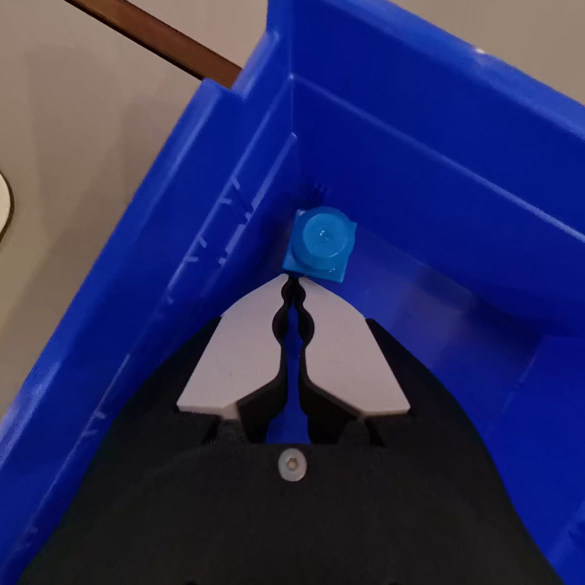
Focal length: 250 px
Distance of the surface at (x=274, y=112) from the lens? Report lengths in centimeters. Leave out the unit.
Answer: 8.6
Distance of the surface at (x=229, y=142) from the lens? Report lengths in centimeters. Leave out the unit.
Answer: 7.5
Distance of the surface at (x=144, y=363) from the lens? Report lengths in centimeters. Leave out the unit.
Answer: 9.7
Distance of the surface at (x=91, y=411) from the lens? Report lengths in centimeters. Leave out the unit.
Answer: 8.4
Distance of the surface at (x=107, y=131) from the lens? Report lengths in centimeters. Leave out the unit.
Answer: 16.2
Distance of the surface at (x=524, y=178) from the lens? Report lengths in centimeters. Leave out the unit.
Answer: 7.8
